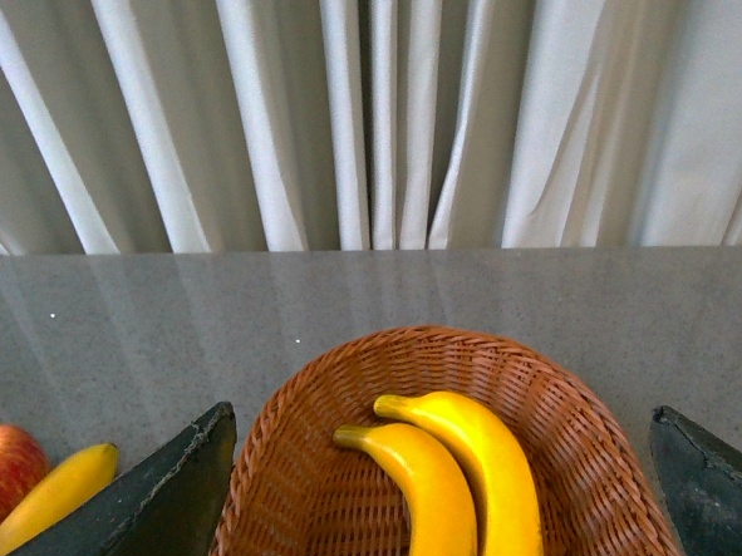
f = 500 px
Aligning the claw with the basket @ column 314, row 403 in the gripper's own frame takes 7 cm to the left and 17 cm down.
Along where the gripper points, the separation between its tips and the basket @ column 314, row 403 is 20 cm.
